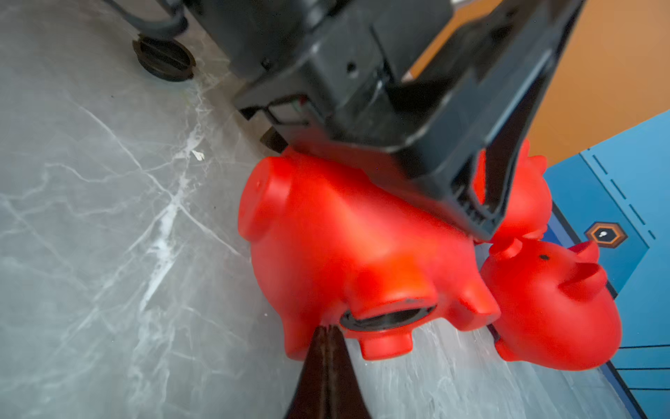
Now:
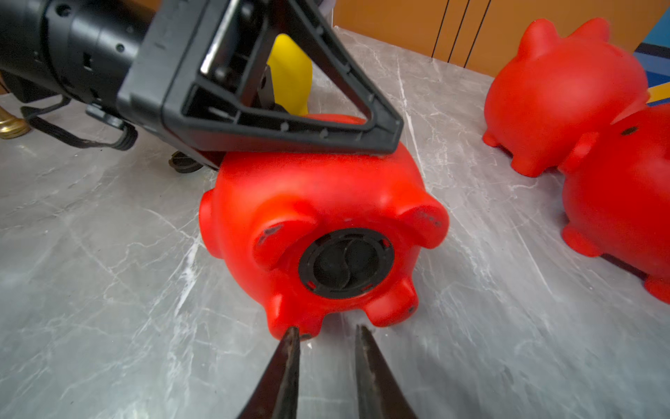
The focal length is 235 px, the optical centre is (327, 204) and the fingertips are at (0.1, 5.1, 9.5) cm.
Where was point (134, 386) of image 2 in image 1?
[70, 415]
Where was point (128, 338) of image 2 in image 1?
[54, 338]
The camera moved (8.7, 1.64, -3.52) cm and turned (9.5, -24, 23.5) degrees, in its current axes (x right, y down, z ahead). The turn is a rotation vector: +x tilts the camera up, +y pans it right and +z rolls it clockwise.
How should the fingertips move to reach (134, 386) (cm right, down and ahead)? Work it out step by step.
Same point in image 1: (70, 415)
Lens distortion: small
Without the rotation = (70, 415) rotated by (-9.5, 24, -23.5) degrees = (290, 496)
Disparity in x = 290 - 134 = 156 px
Pixels from centre = 290 - 327 = -37 px
Depth = (focal length * move right - pixels from centre * move ahead) / disparity = (235 * 8.7 - (-37) * (-3.52)) / 156 = (2044.5 - 130.24) / 156 = 1914.26 / 156 = 12.3 cm
Right of the camera ≈ -10.2 cm
Down from the camera ≈ 8.9 cm
From the fingertips = (right, down, depth) - fingertips = (-10.2, 8.9, 12.3) - (0.1, 5.1, 9.5) = (-10.3, 3.8, 2.8) cm
Is that point where the fingertips would close? no
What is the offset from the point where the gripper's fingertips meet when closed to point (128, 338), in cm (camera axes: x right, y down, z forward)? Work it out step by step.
Same point in image 1: (54, 338)
Lens distortion: small
Without the rotation = (54, 338) rotated by (-9.5, 24, -23.5) degrees = (259, 417)
Disparity in x = 259 - 128 = 131 px
Pixels from centre = 259 - 327 = -68 px
Depth = (focal length * move right - pixels from centre * move ahead) / disparity = (235 * 8.7 - (-68) * (-3.52)) / 131 = (2044.5 - 239.36) / 131 = 1805.14 / 131 = 13.8 cm
Right of the camera ≈ -11.7 cm
Down from the camera ≈ 7.4 cm
From the fingertips = (right, down, depth) - fingertips = (-11.7, 7.4, 13.8) - (0.1, 5.1, 9.5) = (-11.8, 2.3, 4.3) cm
Is that point where the fingertips would close? no
